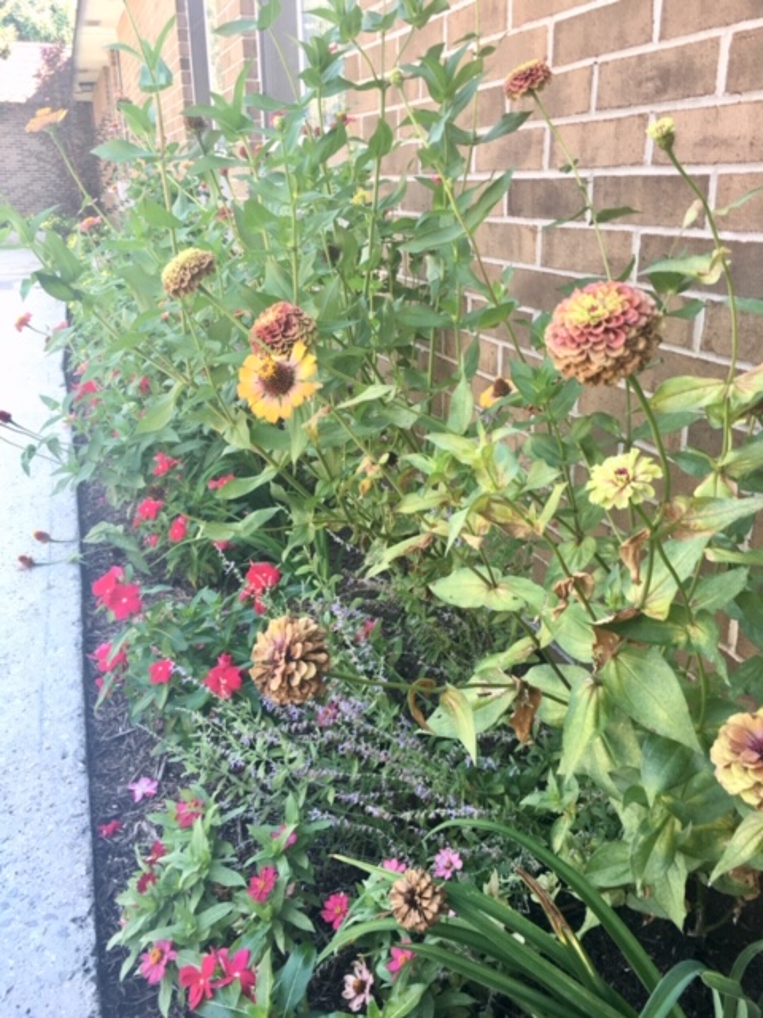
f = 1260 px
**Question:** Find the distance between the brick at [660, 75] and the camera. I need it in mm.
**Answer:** 1339 mm

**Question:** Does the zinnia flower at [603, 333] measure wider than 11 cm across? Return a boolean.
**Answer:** false

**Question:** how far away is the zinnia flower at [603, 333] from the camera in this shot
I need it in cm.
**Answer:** 87.5 cm

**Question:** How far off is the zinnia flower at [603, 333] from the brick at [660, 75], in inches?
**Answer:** 23.3 in

